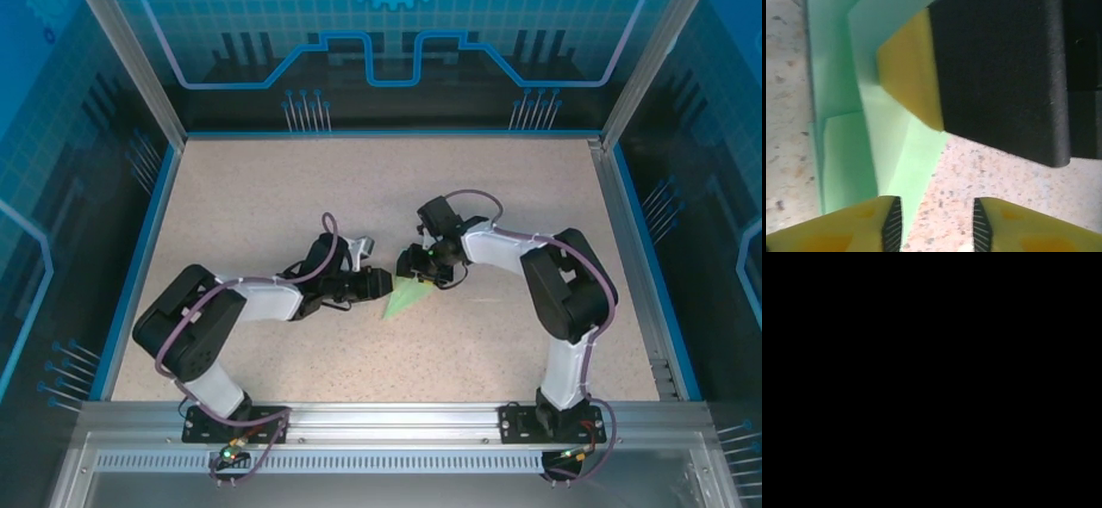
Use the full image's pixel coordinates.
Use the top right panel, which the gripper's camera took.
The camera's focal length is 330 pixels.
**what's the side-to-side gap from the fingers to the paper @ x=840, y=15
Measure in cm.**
4.1 cm left

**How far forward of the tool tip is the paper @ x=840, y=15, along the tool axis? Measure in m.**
0.066 m

